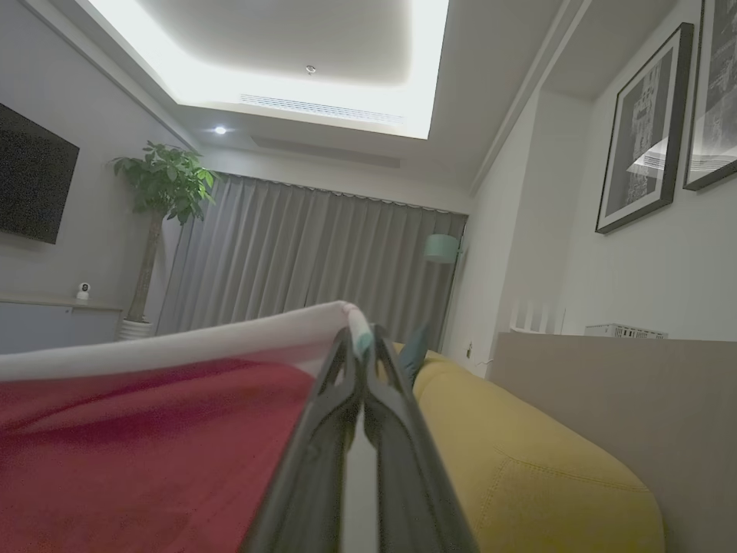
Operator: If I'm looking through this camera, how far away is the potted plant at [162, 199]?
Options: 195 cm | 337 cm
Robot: 337 cm
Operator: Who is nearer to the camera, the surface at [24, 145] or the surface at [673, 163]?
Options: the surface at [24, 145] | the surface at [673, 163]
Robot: the surface at [673, 163]
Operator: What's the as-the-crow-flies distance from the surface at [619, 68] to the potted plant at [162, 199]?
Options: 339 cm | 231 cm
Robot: 339 cm
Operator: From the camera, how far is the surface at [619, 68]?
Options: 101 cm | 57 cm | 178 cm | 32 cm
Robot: 178 cm
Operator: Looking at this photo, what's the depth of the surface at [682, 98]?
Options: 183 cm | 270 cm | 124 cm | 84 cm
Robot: 124 cm
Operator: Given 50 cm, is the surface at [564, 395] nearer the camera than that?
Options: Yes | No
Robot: No
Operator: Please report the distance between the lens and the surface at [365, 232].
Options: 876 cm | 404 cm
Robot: 404 cm
